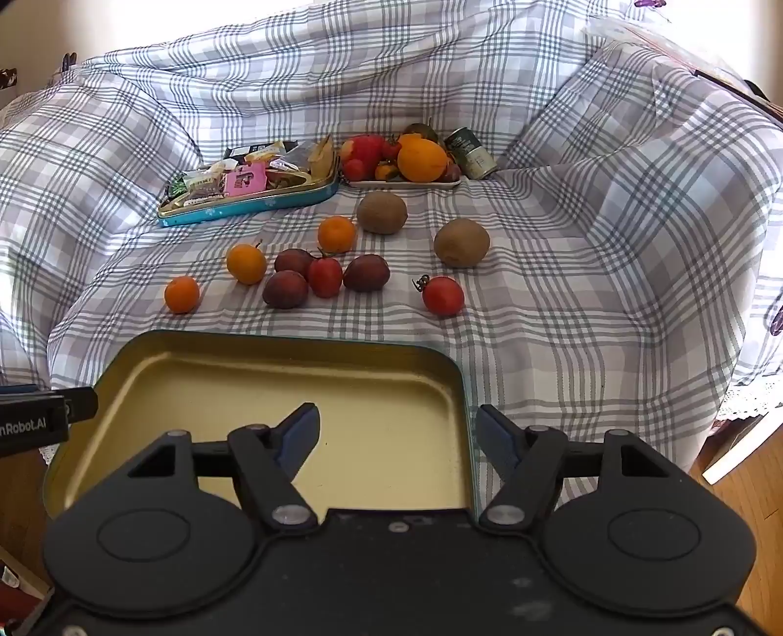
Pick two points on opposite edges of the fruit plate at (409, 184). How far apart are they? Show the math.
True size ≈ 17.1 cm
Opposite edges: (350, 186), (462, 182)
Size in the image = √((462 − 350)² + (186 − 182)²) = 112 px
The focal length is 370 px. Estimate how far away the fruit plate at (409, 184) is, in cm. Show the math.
Distance = focal length × true size / size in the image = 370 × 17.1 / 112 = 56.5 cm
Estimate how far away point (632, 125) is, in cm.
31.4
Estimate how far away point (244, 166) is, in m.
0.500
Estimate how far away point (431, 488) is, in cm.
23.0
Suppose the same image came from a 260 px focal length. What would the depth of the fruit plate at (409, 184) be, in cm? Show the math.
Distance = focal length × true size / size in the image = 260 × 17.1 / 112 = 39.7 cm
